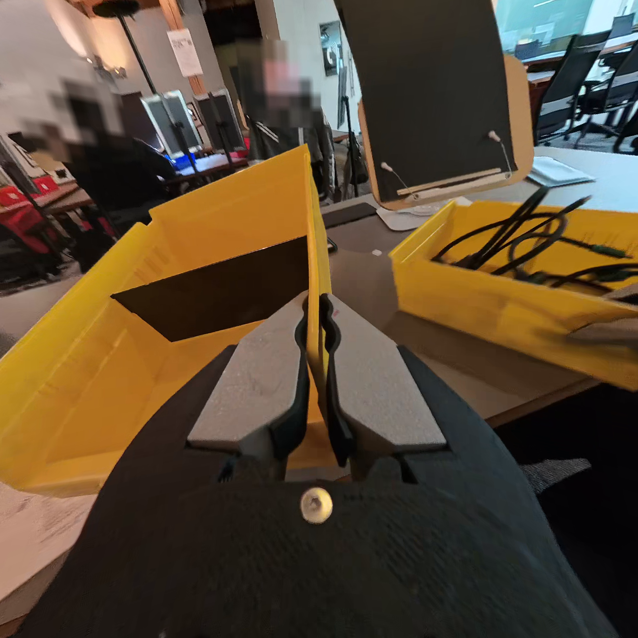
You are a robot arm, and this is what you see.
Point 383,376 or point 548,419, which one's closer? Tell me briefly.
point 383,376

Let me check the distance from point 548,419 to point 183,318. In centimetres, please. Tell me briefly.
Somewhere around 61.5 cm.

Out of point 34,377 and point 183,318, which is closer in? Answer in a sentence.
I'd say point 34,377.

Which one is deeper in the image, point 118,244 or point 608,64? Answer in a sentence.
That's point 608,64.

Can you tell how far point 550,196 is from the camera, in centimetres? Answer in a sentence.
Point 550,196 sits about 63.5 cm away.

what is distance between point 34,377 and point 118,244
In centimetres, please. Tell me briefly.
Looks like 14.4 cm.

